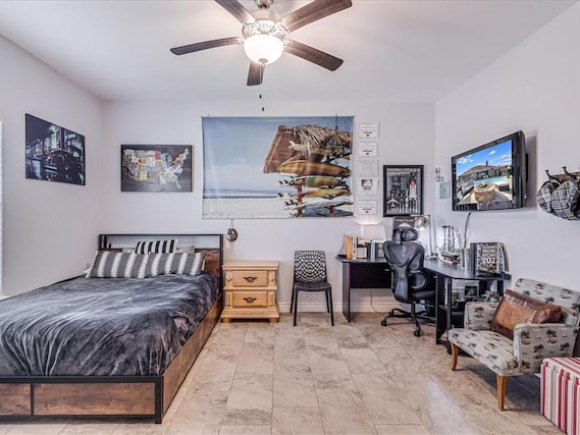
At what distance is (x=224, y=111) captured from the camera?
4.42 meters

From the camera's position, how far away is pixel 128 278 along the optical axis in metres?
3.63

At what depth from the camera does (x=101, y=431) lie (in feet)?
6.60

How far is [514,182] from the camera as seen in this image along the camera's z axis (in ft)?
9.36

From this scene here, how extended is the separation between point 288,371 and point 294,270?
1.73 meters

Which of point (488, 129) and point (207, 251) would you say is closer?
point (488, 129)

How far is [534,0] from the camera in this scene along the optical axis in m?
2.35

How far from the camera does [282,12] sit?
2.44m

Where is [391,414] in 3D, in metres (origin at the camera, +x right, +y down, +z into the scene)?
(0.66, 1.28, 2.22)

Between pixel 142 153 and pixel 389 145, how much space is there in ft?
10.7

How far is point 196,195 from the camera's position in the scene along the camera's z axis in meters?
4.41

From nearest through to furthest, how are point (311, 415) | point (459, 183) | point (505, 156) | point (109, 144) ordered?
point (311, 415) < point (505, 156) < point (459, 183) < point (109, 144)

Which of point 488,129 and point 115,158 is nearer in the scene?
point 488,129

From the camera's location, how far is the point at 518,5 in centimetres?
241

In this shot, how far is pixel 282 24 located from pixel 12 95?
250cm

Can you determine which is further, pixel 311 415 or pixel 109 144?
pixel 109 144

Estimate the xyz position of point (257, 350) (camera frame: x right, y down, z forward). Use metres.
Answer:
(-0.31, 1.27, 3.20)

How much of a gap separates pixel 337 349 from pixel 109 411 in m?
1.98

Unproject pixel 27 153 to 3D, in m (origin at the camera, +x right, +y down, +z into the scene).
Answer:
(-2.43, -0.59, 3.06)

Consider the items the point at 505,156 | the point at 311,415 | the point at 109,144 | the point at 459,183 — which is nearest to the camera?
the point at 311,415

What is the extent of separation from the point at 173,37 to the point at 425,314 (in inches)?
157

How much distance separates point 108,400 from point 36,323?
680 millimetres

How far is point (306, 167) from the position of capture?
4.45 m
